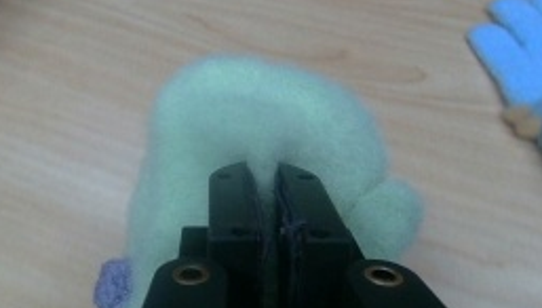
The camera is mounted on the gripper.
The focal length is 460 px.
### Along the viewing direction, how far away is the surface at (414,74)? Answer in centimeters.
25.4 centimetres

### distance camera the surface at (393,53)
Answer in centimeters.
26.3 centimetres

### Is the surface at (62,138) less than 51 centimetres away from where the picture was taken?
yes

